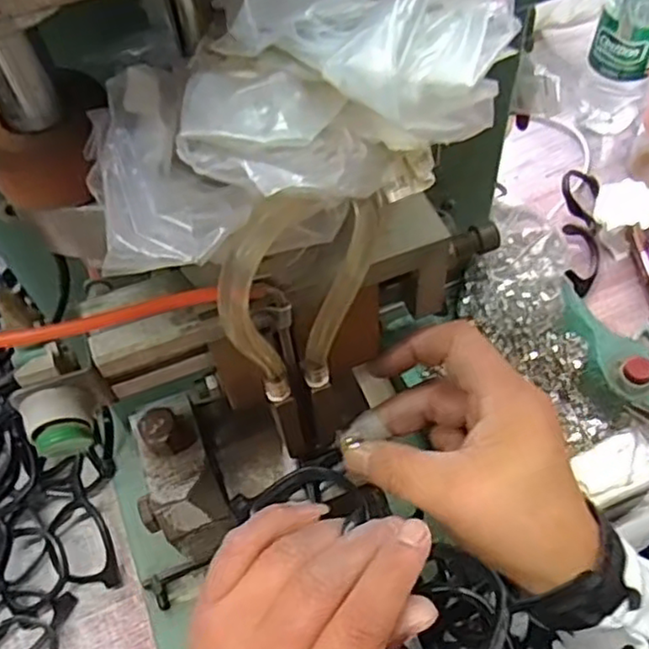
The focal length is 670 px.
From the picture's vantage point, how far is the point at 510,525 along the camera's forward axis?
0.245 m

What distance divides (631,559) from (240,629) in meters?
0.158

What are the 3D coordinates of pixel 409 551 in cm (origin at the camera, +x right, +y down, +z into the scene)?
(3.0, 7.9, 22.9)

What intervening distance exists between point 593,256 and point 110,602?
0.486 metres

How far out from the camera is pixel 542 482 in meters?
0.248

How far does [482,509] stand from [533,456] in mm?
28

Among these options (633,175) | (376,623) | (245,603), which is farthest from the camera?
(633,175)

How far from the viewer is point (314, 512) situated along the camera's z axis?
27.4 cm

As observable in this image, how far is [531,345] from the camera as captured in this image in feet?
1.538

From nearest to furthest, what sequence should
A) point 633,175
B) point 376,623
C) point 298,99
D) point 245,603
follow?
1. point 298,99
2. point 376,623
3. point 245,603
4. point 633,175

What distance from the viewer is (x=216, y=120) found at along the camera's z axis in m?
0.136

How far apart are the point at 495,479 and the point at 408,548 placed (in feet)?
0.147

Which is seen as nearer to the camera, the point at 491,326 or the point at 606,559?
the point at 606,559

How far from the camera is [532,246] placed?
0.490 m

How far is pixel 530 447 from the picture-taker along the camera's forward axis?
251 millimetres

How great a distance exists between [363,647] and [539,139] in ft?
2.012

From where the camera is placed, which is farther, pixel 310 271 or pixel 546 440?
pixel 546 440

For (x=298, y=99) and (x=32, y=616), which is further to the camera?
(x=32, y=616)

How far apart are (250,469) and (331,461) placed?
43 mm

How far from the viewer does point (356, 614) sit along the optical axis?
0.216 m

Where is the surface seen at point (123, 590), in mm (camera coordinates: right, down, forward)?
(-139, 185, 461)

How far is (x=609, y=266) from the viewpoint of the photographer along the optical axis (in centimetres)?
60.1

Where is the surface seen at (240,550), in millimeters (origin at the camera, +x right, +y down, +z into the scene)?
(-32, 87, 254)
